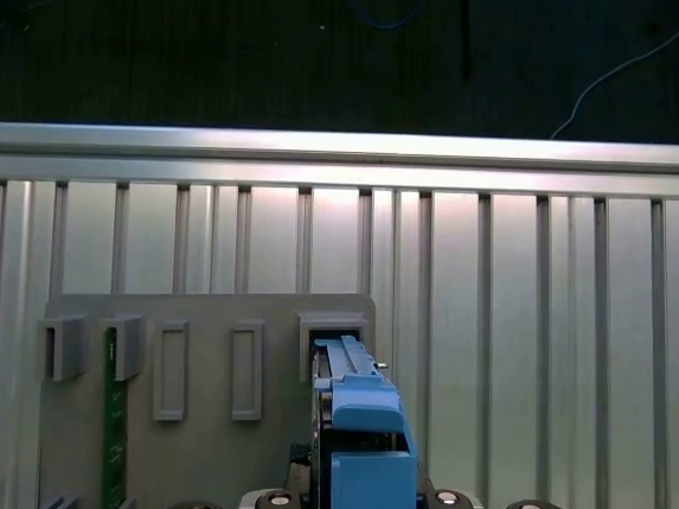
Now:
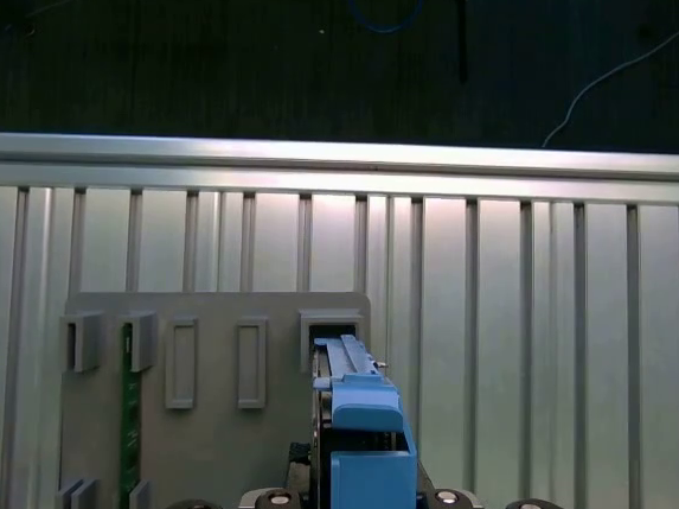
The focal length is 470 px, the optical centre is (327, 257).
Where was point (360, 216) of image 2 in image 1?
[365, 212]
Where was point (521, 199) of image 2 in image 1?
[538, 194]
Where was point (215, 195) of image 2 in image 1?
[207, 189]
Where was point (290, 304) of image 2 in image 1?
[289, 306]
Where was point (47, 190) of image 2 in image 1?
[27, 184]
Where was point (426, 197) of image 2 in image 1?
[435, 191]
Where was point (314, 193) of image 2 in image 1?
[315, 187]
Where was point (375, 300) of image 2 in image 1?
[380, 303]
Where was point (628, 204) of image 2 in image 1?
[653, 199]
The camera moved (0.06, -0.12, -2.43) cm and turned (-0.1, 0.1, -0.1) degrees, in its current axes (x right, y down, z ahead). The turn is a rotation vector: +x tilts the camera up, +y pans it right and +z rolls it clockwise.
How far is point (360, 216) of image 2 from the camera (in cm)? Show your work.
Same point in image 1: (365, 212)
Lens distortion: small
With the camera's turn undone = (365, 212) rotated by (0.1, -0.1, 0.1) degrees = (364, 211)
Parallax in y = 211 - 216 = -5 px, too small to triangulate
Depth: about 33.4 cm
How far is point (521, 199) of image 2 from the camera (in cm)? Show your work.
Same point in image 1: (538, 194)
Lens distortion: small
With the camera's turn undone = (538, 194) rotated by (0.1, -0.1, 0.1) degrees = (537, 194)
Parallax in x = 537 - 521 = 16 px
Pixels from centre = 537 - 327 = 210 px
Depth = (focal length * move right - pixels from centre * move ahead) / parallax = (470 * 0.06 - 210 * (-2.43)) / 16 = (28.2 - (-510.3)) / 16 = 538.5 / 16 = 33.7 cm
